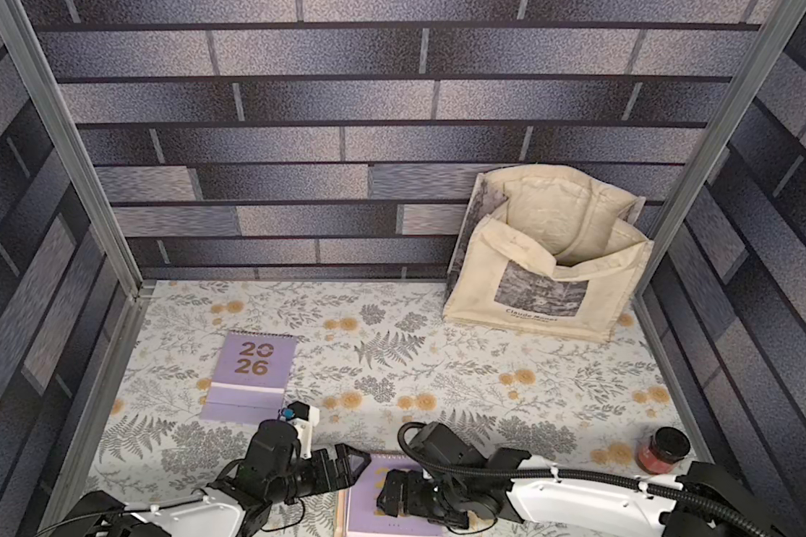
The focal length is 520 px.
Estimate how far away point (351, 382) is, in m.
1.06
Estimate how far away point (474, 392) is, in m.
1.05
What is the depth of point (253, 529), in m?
0.68
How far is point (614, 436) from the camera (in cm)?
98.6
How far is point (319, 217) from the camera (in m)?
1.14
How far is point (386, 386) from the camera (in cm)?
105.7
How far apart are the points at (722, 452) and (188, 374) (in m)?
1.04
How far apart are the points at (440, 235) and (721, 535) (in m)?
0.80
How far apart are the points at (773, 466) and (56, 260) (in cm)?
128.6
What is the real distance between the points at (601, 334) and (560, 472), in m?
0.66
